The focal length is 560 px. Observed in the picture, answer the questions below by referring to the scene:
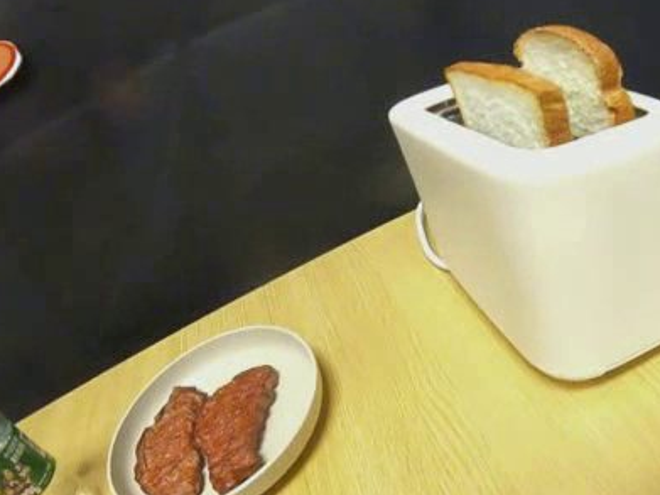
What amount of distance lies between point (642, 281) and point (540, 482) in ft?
0.442

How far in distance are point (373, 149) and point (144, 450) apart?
17.20 inches

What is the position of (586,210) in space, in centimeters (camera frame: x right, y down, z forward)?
(11.9, -2.5, 23.4)

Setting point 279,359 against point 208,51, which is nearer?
point 279,359

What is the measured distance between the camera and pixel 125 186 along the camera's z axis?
1.917 ft

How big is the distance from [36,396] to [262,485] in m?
0.526

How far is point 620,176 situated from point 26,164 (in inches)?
22.70

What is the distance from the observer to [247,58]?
55.3 centimetres

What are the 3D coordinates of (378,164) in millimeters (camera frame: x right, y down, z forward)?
(57, -112, 631)

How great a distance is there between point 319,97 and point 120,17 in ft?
0.792

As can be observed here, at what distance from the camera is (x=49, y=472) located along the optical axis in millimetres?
351

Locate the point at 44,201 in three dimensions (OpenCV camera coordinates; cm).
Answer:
(-32.6, -7.5, 56.9)

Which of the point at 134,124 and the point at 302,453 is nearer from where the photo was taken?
the point at 302,453

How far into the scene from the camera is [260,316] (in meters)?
0.544

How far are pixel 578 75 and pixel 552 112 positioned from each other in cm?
4.5

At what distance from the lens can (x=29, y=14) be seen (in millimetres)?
476

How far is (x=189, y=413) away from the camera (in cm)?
41.6

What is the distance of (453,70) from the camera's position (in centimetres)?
32.3

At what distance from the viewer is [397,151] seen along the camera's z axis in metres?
0.625

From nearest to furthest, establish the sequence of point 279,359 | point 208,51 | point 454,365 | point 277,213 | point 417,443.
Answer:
1. point 417,443
2. point 454,365
3. point 279,359
4. point 208,51
5. point 277,213

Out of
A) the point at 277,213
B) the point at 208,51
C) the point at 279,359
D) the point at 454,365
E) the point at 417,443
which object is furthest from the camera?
the point at 277,213

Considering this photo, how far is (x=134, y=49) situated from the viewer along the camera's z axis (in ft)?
1.720
